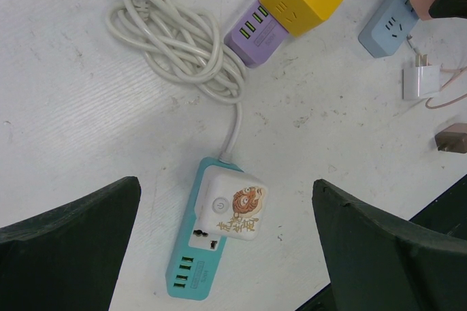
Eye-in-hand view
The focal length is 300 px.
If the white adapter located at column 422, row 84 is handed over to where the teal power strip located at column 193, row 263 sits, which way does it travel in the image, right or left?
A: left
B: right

A

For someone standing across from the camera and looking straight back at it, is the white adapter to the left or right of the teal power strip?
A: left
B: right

A

